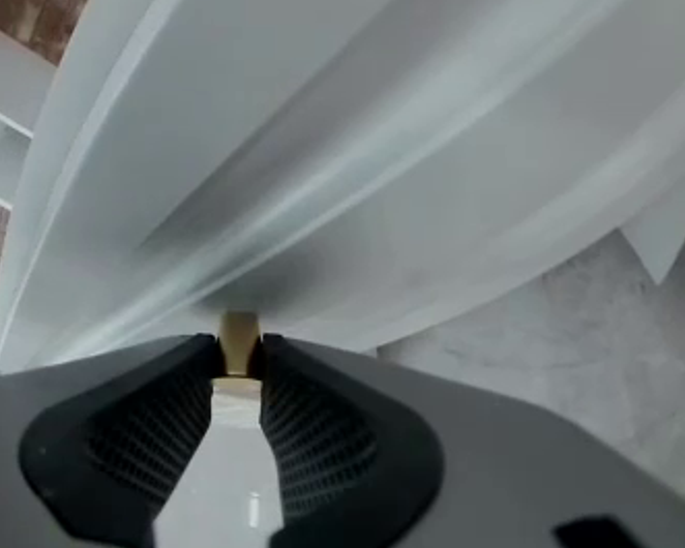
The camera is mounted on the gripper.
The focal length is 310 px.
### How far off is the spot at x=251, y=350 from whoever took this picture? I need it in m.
0.109 m

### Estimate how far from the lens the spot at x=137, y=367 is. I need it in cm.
7.6 cm

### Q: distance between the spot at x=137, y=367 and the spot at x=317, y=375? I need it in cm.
5.0 cm

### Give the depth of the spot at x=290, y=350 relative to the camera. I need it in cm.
10.5 cm

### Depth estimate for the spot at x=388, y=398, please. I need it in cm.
8.2 cm

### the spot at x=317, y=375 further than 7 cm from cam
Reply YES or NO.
YES

